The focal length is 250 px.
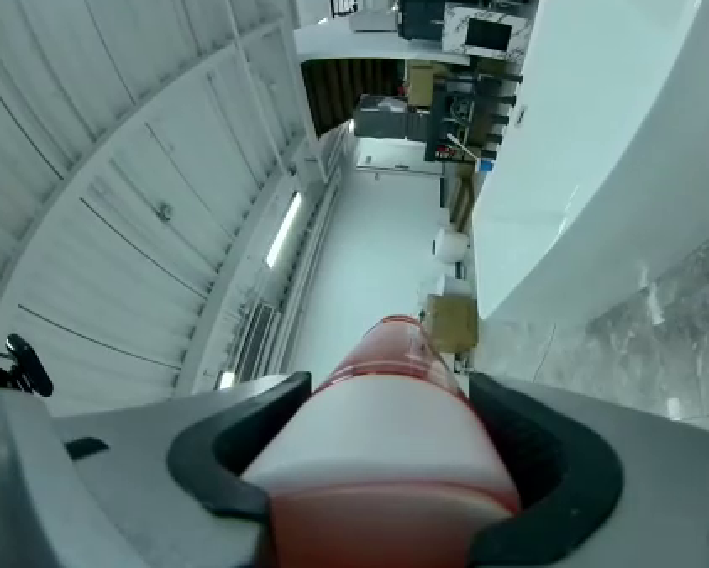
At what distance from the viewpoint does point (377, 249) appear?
4.293 m

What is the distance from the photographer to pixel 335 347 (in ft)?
12.080

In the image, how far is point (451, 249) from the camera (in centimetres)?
358.6

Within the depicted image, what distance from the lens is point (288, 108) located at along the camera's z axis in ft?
9.982

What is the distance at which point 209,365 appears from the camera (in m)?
2.572

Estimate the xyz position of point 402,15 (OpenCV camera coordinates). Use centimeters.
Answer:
(44.8, -299.1, 189.6)

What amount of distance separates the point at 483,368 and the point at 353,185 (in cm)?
418.2

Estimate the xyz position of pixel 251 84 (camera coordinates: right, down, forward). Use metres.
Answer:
(-1.062, -1.875, 1.957)

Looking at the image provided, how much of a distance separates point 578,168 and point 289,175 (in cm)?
314.1

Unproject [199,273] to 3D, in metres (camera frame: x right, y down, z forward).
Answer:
(-1.498, -0.075, 2.295)

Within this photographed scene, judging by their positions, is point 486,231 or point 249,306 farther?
point 249,306

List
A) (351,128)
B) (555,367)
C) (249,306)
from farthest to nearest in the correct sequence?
(351,128) > (249,306) > (555,367)

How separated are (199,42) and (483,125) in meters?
3.296

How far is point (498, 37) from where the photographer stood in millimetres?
1452

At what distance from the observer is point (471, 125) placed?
8.465 ft

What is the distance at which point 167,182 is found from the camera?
67.79 inches

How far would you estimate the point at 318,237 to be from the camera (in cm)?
426.8

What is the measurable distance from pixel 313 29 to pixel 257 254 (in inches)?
159.13

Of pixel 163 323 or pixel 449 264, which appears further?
pixel 449 264

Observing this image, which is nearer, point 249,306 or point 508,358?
point 508,358

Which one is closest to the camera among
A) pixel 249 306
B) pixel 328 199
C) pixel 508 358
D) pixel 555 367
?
pixel 555 367

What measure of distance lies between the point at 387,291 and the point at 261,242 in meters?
1.983

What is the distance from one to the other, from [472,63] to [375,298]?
3529 mm
